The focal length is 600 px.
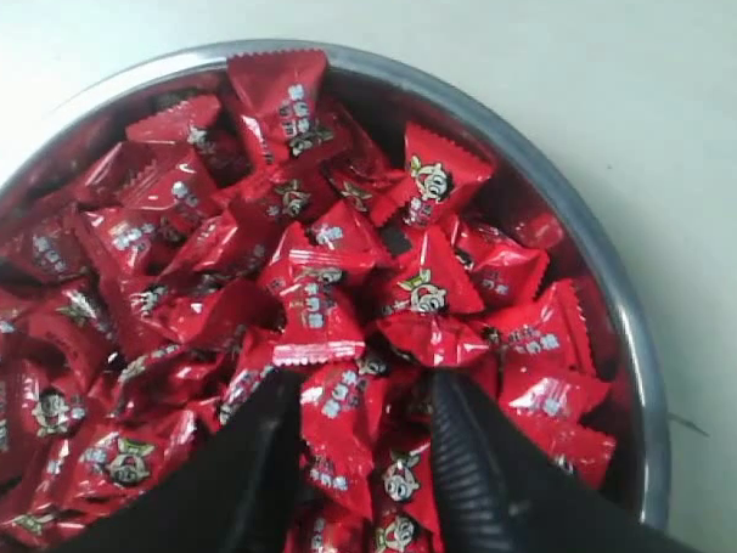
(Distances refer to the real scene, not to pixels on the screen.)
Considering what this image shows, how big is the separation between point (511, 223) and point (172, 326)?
112 millimetres

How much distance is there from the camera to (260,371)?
0.184 meters

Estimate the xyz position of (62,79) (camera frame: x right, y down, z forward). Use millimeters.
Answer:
(-119, -77, 233)

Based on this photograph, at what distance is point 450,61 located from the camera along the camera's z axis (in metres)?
0.213

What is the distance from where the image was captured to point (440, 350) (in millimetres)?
177

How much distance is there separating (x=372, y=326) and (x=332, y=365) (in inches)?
0.66

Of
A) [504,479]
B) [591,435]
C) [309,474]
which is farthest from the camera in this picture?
[309,474]

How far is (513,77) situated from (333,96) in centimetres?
6.8

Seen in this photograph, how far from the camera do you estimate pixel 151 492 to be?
74 mm

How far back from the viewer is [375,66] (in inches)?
7.03

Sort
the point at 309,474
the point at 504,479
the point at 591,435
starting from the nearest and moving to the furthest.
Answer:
the point at 504,479 < the point at 591,435 < the point at 309,474

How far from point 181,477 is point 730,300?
0.185 m

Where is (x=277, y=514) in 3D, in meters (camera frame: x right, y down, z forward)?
(-0.014, 0.037, 0.096)

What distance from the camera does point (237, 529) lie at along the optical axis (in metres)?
0.067

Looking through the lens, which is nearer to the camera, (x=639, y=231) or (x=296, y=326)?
(x=296, y=326)

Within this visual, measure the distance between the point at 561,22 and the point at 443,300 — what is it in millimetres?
108

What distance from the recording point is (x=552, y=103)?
0.207 metres

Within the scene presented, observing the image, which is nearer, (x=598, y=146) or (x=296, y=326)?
(x=296, y=326)

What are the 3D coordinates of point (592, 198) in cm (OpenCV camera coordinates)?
(7.7, -2.7, 20.4)

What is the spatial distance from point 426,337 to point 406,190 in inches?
1.94

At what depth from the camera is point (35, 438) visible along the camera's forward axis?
0.676 feet

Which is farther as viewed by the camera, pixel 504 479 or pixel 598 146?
pixel 598 146

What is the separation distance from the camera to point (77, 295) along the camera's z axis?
0.670ft
